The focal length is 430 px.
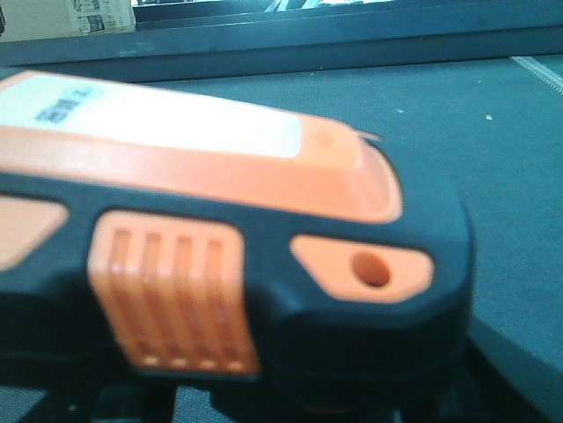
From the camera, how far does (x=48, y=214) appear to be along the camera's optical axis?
0.058 m

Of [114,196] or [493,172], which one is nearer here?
[114,196]

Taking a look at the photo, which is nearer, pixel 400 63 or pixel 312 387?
pixel 312 387

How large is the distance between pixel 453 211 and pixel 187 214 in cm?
4.0

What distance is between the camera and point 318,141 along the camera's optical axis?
7.7 centimetres

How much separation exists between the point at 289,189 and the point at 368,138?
2.5 centimetres

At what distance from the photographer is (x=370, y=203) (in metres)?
0.067

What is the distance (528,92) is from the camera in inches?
21.60

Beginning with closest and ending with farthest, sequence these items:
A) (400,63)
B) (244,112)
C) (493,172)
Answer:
(244,112) < (493,172) < (400,63)

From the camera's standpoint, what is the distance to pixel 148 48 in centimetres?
70.4

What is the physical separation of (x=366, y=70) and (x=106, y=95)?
648 mm

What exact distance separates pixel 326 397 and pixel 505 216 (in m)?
0.332

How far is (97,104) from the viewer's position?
7.9 centimetres

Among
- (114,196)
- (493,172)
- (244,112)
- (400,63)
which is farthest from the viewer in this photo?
(400,63)

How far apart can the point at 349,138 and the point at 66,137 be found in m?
0.047

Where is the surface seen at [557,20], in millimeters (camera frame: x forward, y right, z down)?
(630, 398, -258)

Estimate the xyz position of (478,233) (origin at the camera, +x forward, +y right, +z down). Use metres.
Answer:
(0.333, 0.150, 0.027)

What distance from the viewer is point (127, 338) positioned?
6.1 centimetres

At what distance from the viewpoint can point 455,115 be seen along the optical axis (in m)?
0.515

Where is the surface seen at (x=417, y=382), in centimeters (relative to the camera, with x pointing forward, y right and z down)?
(6.1, 1.9, 2.6)

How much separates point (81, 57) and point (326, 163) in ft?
2.515

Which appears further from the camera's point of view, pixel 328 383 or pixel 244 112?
pixel 244 112

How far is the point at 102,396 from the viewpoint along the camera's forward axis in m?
0.084
